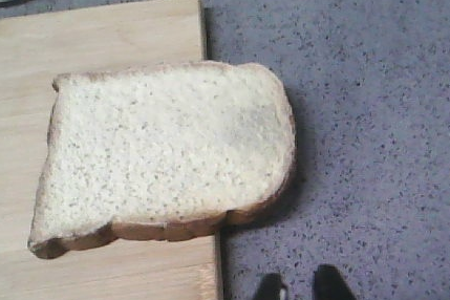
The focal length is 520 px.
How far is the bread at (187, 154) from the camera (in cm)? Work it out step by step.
Real size ≈ 13.8 cm
Opposite edges: (43, 168), (296, 144)
Size in pixels = √((296 − 43)² + (168 − 144)²) = 254 px
Distance = focal length × real size ÷ size in pixels = 520 × 13.8 ÷ 254 = 28.3 cm
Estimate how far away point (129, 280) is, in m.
0.267
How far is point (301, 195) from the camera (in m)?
0.304
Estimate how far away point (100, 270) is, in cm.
27.0
